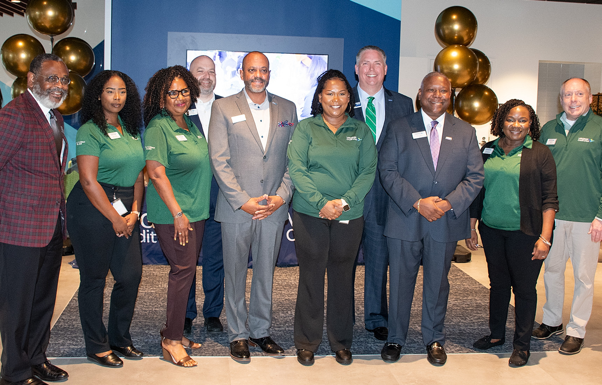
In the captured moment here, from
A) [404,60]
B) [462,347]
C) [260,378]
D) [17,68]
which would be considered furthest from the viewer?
[404,60]

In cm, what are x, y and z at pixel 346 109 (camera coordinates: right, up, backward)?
(30, 55, -320)

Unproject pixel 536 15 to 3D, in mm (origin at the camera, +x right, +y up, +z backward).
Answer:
(4283, 3218, -8898)

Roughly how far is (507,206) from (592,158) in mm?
802

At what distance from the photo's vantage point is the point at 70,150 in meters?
6.23

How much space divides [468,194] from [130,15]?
3.91m

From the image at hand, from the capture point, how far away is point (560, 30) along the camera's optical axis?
905cm

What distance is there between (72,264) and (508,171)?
15.0ft

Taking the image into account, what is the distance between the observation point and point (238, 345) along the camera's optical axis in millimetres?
3098

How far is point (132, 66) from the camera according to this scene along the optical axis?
16.9 ft

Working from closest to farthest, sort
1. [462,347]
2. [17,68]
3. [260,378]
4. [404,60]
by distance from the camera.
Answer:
1. [260,378]
2. [462,347]
3. [17,68]
4. [404,60]

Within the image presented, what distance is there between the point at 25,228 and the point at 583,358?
3.54m

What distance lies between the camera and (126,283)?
9.68 ft

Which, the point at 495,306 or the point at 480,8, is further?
the point at 480,8

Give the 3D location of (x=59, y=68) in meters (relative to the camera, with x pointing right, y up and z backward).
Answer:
(-1.32, 0.68, -2.68)

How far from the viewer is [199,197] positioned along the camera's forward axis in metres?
3.01

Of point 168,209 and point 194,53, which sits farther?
point 194,53

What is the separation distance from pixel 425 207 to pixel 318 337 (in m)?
1.06

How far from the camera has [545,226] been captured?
3.10 m

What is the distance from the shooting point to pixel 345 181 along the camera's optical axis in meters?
2.98

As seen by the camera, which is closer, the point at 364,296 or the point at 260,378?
the point at 260,378

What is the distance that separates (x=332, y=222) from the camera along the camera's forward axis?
2990 millimetres

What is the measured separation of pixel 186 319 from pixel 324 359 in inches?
42.8
